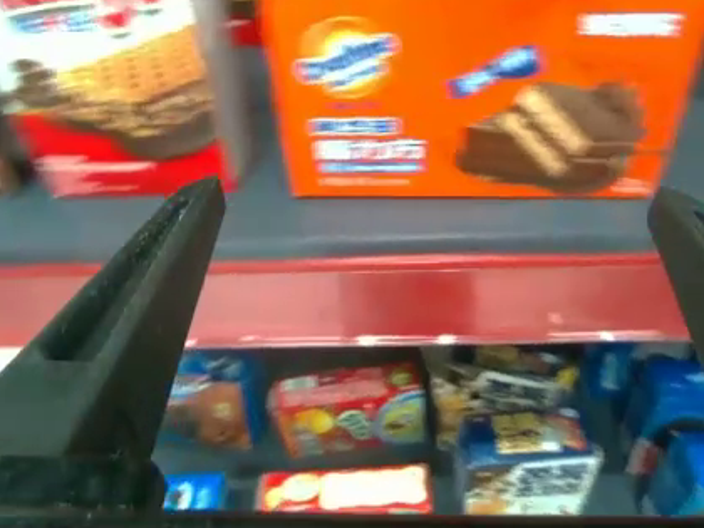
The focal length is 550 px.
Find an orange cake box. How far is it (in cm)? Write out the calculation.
Position in the image: (483, 77)
Opposite edges: (271, 82), (692, 76)
Span in pixels = sqrt((692 - 271)^2 + (82 - 76)^2) = 421 px
Real span: about 17.8 cm
Depth = focal length * real span / span in pixels = 550 * 17.8 / 421 = 23.3 cm
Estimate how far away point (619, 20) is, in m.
0.212
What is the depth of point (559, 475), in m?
0.453
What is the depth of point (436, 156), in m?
0.259
